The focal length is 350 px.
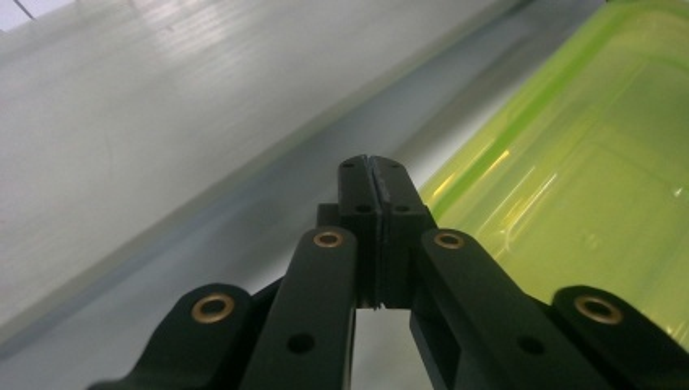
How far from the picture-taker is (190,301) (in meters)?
0.063

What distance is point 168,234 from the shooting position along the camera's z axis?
15.1 cm

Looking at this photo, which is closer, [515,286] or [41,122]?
[515,286]

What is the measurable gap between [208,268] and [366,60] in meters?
0.119

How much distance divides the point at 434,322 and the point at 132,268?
12.9 centimetres

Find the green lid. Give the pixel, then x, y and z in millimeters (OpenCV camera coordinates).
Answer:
(585, 195), at (105, 0, 152)

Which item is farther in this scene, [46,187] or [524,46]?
[524,46]

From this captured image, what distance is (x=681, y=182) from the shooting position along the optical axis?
153 mm

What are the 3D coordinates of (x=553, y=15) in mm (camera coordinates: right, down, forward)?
(119, -103, 200)

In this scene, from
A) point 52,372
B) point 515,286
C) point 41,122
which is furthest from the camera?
point 41,122

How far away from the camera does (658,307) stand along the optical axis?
12.2 centimetres

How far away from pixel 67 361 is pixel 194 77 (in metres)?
0.129

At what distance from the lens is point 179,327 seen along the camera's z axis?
5.8cm

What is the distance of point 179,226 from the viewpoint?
144 mm

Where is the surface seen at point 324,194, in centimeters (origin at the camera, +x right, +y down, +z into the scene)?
(-0.9, -0.1, 15.7)

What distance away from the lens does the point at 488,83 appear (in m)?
0.181

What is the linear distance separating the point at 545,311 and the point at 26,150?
204 millimetres

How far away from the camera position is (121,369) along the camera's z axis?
130 millimetres
